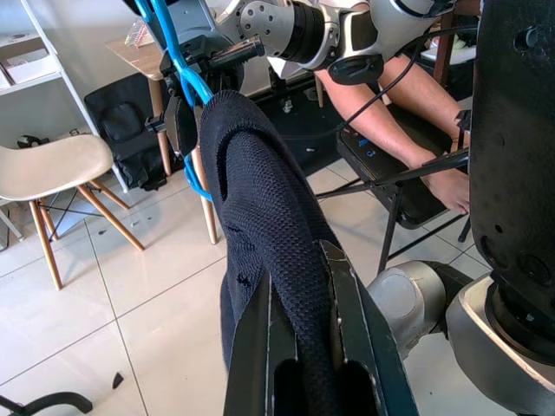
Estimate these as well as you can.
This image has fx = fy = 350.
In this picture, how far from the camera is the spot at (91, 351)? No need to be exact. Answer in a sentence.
It's roughly 1.14 meters from the lens.
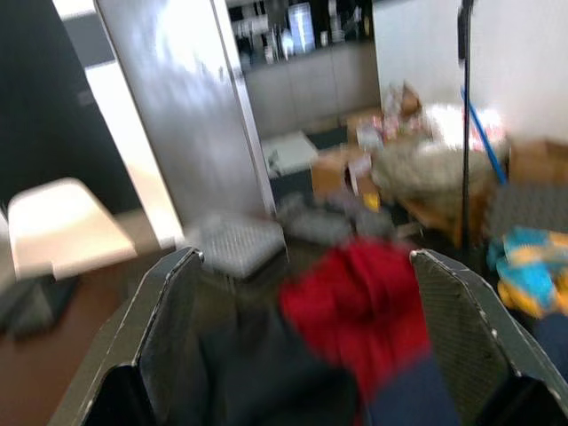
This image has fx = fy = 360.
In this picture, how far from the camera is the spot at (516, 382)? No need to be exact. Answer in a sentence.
It's roughly 0.06 meters from the lens.
